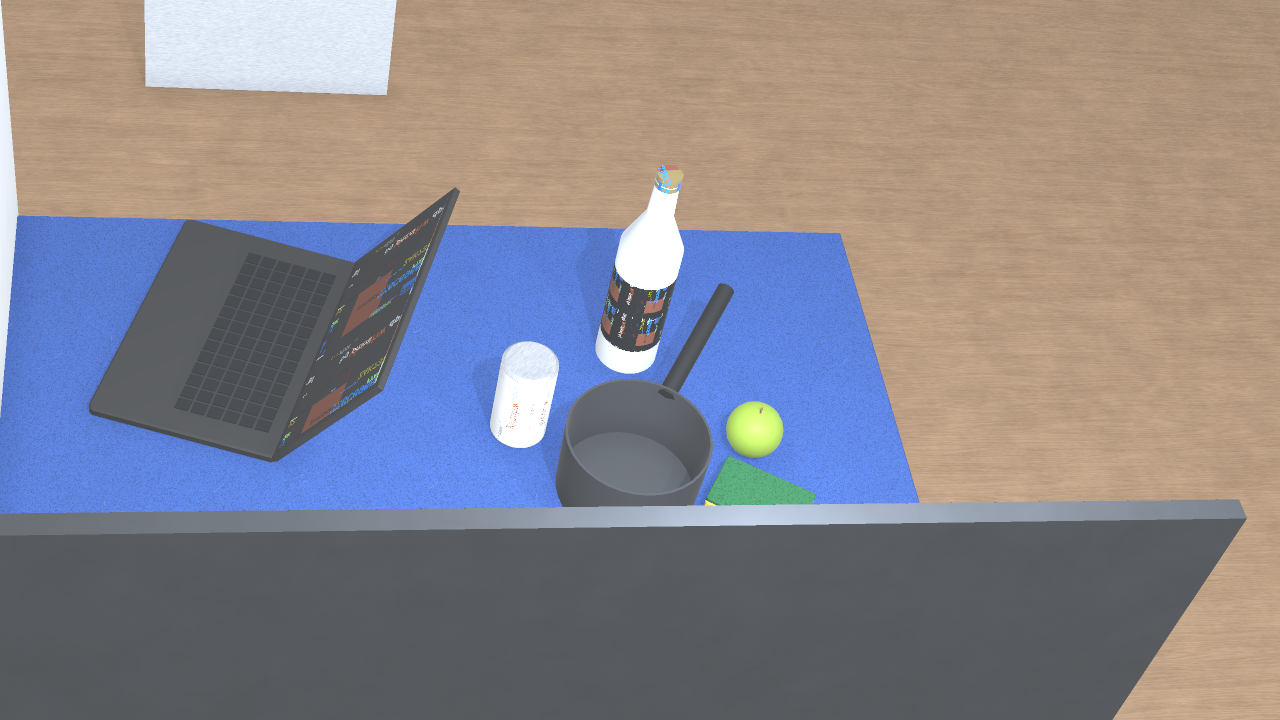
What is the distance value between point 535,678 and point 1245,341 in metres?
2.420

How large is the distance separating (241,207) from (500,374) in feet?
4.632

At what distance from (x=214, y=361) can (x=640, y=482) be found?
517mm

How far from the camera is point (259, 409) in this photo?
2252mm

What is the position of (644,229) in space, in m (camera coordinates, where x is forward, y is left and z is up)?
(2.255, -0.005, 0.150)

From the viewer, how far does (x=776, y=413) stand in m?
2.329

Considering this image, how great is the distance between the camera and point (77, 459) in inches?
85.70

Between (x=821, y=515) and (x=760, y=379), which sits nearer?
(x=821, y=515)

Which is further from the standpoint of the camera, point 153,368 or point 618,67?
point 618,67

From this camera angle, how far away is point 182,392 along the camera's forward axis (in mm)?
2249

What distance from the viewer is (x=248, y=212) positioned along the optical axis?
3495 mm

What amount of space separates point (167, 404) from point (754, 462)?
689 millimetres

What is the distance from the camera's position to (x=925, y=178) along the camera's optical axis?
12.731 ft

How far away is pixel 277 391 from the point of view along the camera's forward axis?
89.52 inches

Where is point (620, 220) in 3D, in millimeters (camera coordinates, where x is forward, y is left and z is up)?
(3648, 36, 260)

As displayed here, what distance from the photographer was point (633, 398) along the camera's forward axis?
2.293m
